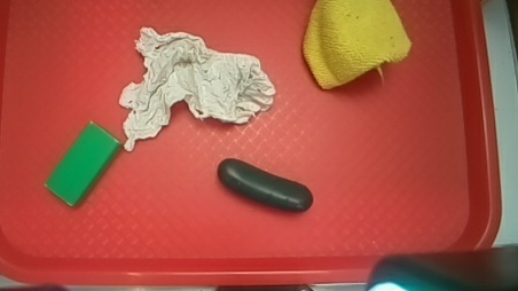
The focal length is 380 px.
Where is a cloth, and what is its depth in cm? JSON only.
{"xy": [353, 24], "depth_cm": 26.4}
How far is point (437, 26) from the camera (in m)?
0.309
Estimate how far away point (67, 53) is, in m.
0.301
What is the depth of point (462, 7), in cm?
30.2
